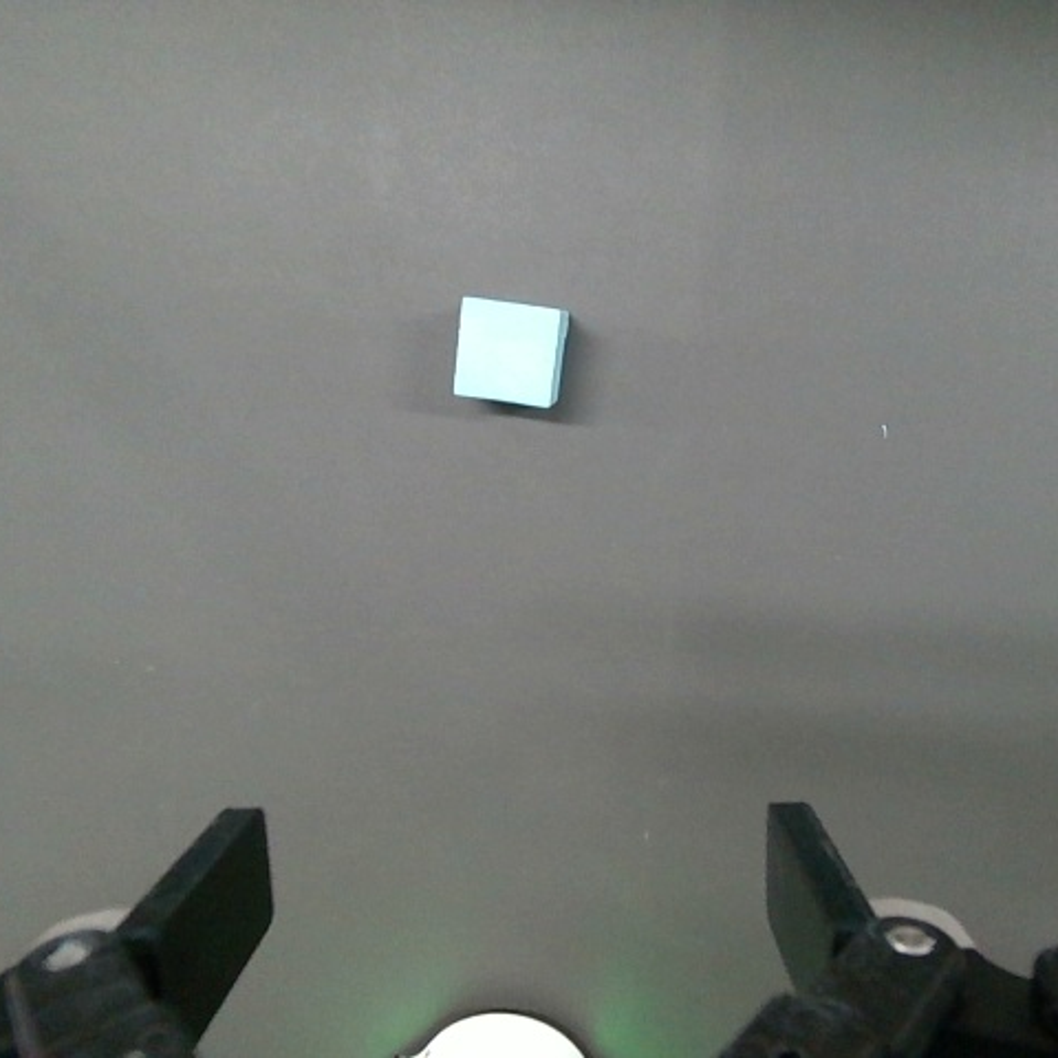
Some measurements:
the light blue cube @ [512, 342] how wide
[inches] 2.5 inches.
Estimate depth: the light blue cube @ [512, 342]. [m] 0.514 metres.
